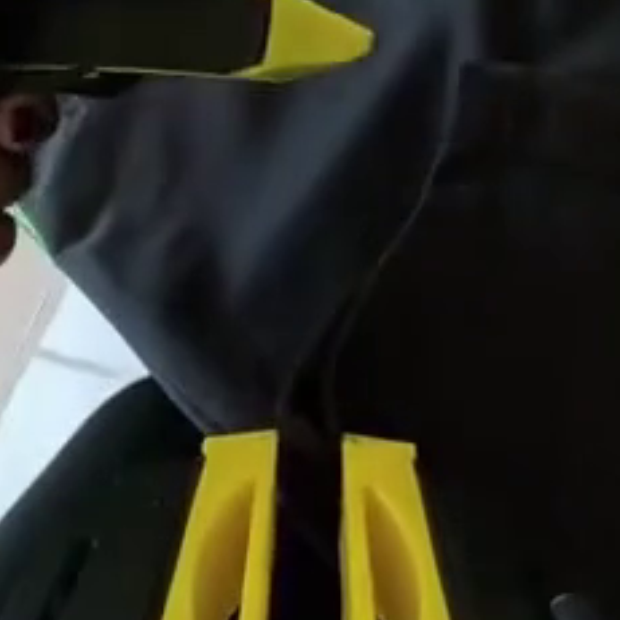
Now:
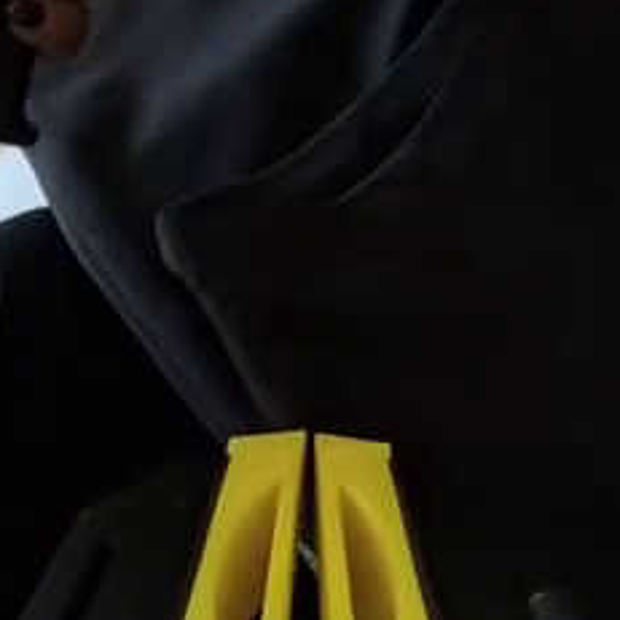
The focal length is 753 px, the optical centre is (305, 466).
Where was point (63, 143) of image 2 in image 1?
[150, 306]
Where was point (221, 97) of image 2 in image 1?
[302, 231]
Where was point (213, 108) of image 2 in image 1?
[297, 244]
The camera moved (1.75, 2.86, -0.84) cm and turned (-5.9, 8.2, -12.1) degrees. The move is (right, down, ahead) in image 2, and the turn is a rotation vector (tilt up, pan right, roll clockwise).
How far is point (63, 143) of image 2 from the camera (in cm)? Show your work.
In image 1: (150, 306)
Lens distortion: too large to triangulate
Depth ≈ 33.7 cm
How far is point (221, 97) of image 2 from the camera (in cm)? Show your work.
In image 1: (302, 231)
Lens distortion: too large to triangulate
Depth ≈ 32.2 cm
